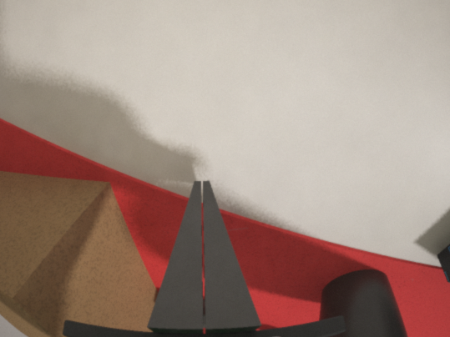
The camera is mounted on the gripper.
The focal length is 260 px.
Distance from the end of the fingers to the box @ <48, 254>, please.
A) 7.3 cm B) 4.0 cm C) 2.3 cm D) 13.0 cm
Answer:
A
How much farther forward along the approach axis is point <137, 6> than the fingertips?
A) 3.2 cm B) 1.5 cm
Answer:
A
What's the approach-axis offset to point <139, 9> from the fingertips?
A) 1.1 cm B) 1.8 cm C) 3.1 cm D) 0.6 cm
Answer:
C
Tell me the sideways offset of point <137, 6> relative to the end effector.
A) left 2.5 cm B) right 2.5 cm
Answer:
A
